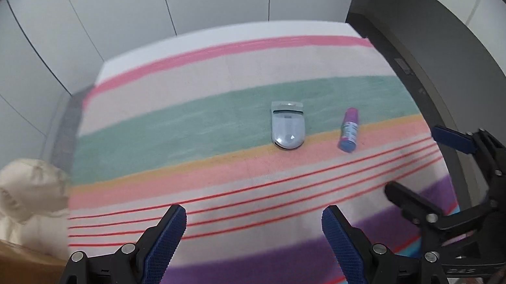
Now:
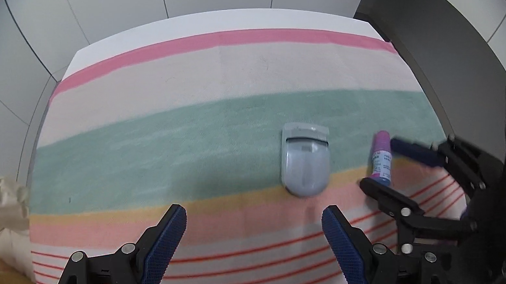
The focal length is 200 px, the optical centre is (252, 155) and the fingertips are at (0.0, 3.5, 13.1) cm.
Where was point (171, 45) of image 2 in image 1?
[187, 56]
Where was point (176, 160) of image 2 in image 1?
[199, 132]
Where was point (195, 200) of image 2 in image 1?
[213, 156]
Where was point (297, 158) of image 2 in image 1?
[281, 123]
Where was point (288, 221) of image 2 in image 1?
[279, 166]
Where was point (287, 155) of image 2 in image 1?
[274, 122]
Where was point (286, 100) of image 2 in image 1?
[275, 89]
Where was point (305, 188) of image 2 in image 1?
[288, 142]
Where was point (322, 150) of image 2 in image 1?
[299, 118]
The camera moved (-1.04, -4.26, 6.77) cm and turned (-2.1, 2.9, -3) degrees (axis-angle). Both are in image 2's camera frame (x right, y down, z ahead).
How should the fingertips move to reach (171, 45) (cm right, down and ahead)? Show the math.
Same point in image 1: (187, 56)
Lens distortion: too large to triangulate
Depth ≈ 20.2 cm
Right of the camera ≈ -9.9 cm
Down from the camera ≈ -13.3 cm
Offset = (right, down, depth) - fingertips = (-9.9, -13.3, 20.2) - (0.0, 3.5, 13.1) = (-9.9, -16.8, 7.1) cm
Between the fingers? no
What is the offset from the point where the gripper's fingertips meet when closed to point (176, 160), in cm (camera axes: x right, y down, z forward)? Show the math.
Same point in image 1: (199, 132)
Lens distortion: small
Without the rotation = (199, 132) rotated by (2.1, -2.9, 3) degrees = (189, 121)
Disparity in y = 121 - 160 = -39 px
Pixels from centre = 121 - 155 = -34 px
Depth = (focal length * move down - pixels from centre * move ahead) / disparity = (200 * (-4.26) - (-34) * 6.77) / (-39) = (-852 - (-230.18)) / (-39) = -621.82 / (-39) = 15.9 cm
Right of the camera ≈ -6.4 cm
Down from the camera ≈ 0.5 cm
Offset = (right, down, depth) - fingertips = (-6.4, 0.5, 15.9) - (0.0, 3.5, 13.1) = (-6.4, -3.0, 2.8) cm
Between the fingers? no
